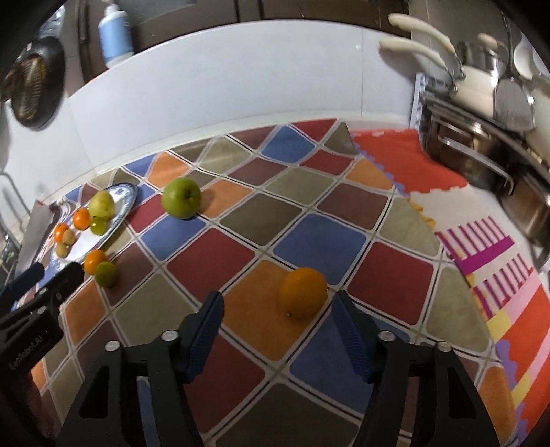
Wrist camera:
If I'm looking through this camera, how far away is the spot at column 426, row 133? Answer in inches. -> 12.6 in
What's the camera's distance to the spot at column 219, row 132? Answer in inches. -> 13.1 in
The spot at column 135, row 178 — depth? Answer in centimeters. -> 32.9 cm
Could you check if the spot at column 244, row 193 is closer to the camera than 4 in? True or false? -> False
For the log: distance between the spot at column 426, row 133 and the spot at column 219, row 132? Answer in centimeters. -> 41.1 cm
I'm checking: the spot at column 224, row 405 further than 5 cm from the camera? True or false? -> True
